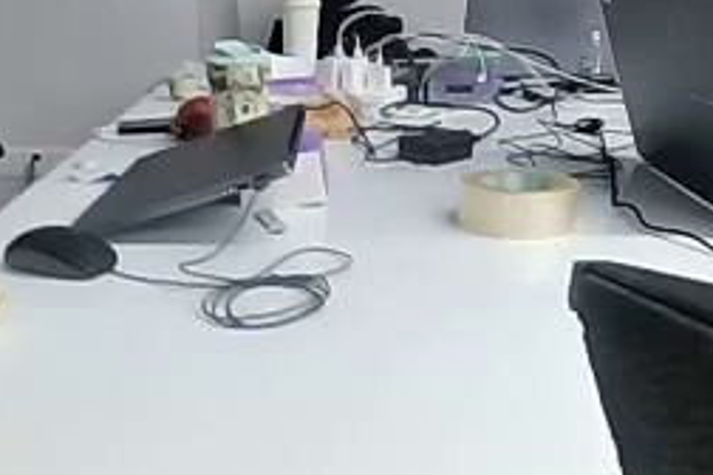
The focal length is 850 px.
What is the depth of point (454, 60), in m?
1.427
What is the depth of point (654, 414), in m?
0.081
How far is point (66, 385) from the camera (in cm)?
55.2
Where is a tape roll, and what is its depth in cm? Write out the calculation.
Location: (513, 202)
Opposite edges: (462, 204), (575, 204)
Apparent span = 575 − 462 = 113 px
Physical span ≈ 10.2 cm
Distance from the camera = focal length × physical span ÷ apparent span = 850 × 10.2 ÷ 113 = 76.7 cm
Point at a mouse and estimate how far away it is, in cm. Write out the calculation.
Location: (55, 250)
Opposite edges: (7, 253), (114, 253)
Apparent span = 114 − 7 = 107 px
Physical span ≈ 9.4 cm
Distance from the camera = focal length × physical span ÷ apparent span = 850 × 9.4 ÷ 107 = 74.7 cm
